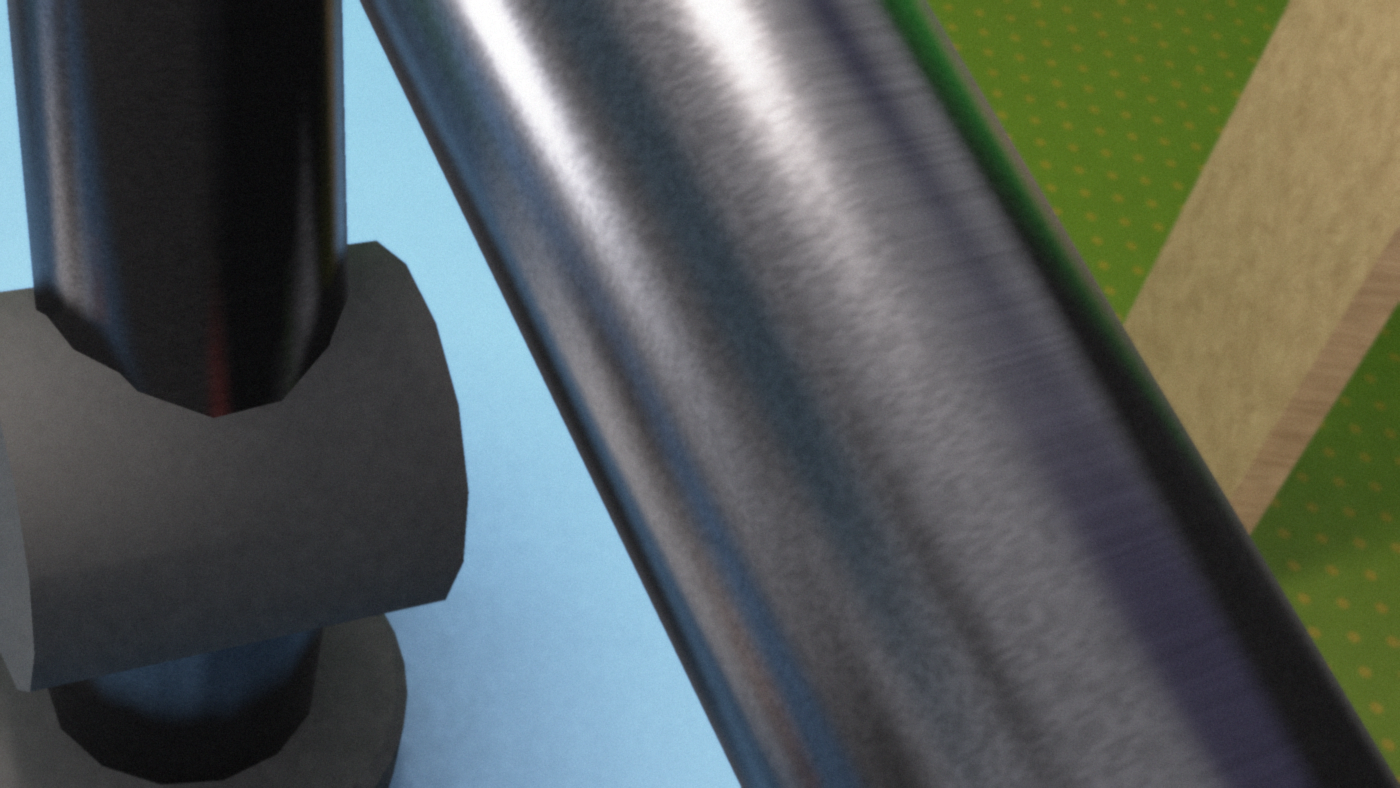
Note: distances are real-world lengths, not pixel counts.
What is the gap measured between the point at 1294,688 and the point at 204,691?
1.227 ft

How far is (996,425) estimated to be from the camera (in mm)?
264

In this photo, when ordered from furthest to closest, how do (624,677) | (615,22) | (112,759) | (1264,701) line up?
(624,677), (112,759), (615,22), (1264,701)

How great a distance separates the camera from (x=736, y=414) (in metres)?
0.272

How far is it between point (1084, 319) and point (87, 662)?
32.1 cm

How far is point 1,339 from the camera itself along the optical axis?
501 millimetres

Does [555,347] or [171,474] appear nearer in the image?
[555,347]

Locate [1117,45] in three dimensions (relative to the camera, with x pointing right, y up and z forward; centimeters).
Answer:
(51.0, 42.6, 252.6)

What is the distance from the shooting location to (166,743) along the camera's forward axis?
0.580 m

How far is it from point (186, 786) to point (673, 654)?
7.23 inches

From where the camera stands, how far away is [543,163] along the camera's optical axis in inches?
11.52

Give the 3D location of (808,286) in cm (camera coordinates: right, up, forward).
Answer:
(1.4, 1.4, 27.2)

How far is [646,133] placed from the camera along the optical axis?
284mm

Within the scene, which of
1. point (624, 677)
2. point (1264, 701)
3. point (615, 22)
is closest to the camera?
point (1264, 701)

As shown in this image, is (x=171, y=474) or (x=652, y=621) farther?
(x=652, y=621)

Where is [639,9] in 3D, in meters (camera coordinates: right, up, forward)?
(-0.008, 0.053, 0.287)

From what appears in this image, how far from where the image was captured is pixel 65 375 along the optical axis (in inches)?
19.58

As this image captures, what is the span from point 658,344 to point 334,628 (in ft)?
1.283

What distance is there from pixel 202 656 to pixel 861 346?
13.15 inches

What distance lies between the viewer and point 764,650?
27.0cm

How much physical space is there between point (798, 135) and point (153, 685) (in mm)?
345

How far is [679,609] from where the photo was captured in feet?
0.937

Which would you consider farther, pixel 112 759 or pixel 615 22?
pixel 112 759
